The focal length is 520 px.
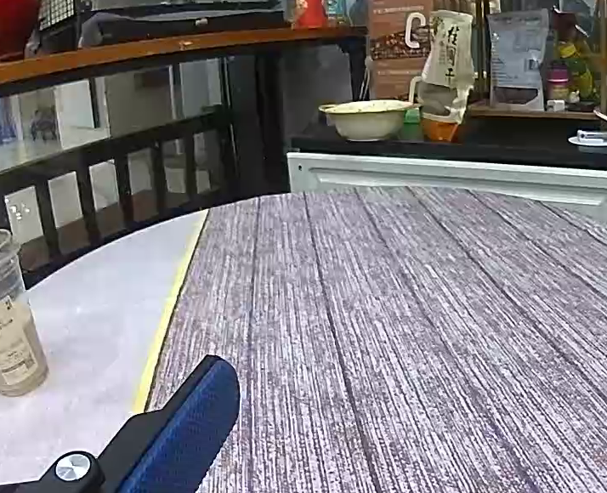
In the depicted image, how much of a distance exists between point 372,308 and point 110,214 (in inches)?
49.62

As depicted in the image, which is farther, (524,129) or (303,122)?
(303,122)

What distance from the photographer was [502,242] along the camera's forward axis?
58.3cm

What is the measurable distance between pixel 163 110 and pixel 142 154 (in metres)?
0.162

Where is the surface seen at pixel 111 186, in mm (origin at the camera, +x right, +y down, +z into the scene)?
(-604, -170, 1539)

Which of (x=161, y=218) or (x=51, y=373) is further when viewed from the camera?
(x=161, y=218)

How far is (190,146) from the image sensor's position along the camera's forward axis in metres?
1.746

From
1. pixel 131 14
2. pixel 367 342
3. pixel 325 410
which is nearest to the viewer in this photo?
pixel 325 410

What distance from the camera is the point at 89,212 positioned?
4.809ft

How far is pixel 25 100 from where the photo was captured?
1.282m

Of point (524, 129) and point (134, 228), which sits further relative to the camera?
point (134, 228)

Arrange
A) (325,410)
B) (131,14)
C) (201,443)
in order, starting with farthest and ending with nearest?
(131,14), (325,410), (201,443)

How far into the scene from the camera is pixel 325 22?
127.1cm

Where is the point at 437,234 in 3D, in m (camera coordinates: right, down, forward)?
(0.167, -0.015, 0.637)

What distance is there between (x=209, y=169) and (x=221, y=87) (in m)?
0.285

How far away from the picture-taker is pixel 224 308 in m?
0.527

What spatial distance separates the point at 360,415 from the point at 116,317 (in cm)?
30.6

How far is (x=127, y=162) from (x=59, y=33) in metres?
0.666

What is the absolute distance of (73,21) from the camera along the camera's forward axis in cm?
86.3

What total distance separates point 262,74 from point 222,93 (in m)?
0.205

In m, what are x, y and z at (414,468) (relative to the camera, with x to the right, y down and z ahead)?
(0.060, 0.135, 0.291)

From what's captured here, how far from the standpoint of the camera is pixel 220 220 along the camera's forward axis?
2.624ft

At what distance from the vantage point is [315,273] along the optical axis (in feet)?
1.905
